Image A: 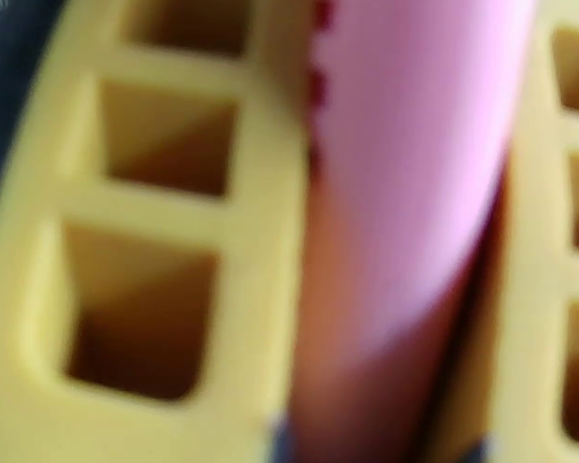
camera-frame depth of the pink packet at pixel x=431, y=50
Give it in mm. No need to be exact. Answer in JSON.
{"value_mm": 33}
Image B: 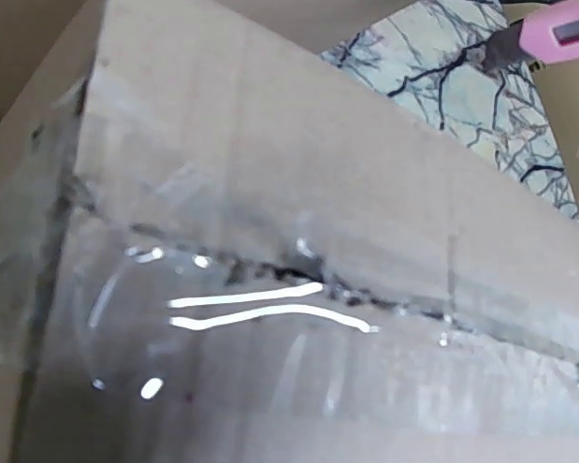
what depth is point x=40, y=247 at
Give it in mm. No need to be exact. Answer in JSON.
{"value_mm": 105}
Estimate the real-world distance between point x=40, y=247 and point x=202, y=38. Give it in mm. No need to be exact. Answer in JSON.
{"value_mm": 61}
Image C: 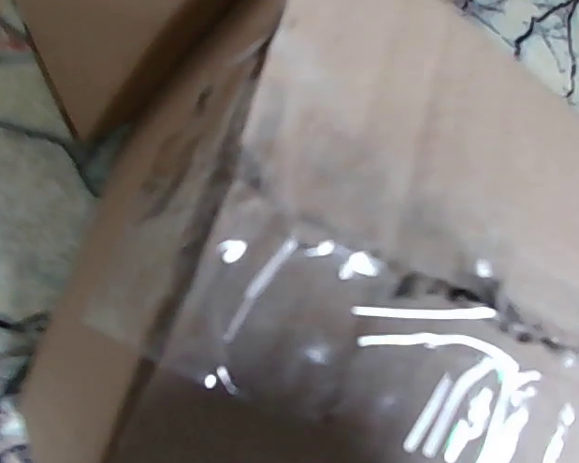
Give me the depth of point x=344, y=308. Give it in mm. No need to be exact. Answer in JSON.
{"value_mm": 107}
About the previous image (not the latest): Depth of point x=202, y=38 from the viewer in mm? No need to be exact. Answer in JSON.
{"value_mm": 136}
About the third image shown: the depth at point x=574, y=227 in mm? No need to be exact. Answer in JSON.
{"value_mm": 141}
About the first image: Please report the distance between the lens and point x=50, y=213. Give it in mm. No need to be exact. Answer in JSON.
{"value_mm": 36}
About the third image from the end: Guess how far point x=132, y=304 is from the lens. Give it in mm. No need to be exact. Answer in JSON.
{"value_mm": 40}
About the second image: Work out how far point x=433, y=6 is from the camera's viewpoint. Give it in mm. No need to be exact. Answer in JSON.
{"value_mm": 569}
